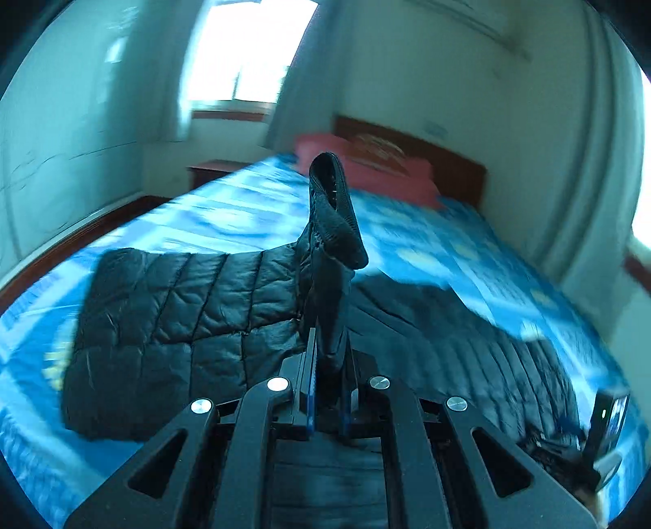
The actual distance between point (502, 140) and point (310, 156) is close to 50 inches.
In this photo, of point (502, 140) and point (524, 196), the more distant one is point (502, 140).
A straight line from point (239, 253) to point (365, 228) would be 16 inches long.
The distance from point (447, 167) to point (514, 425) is 64 inches.
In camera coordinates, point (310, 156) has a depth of 48 inches.
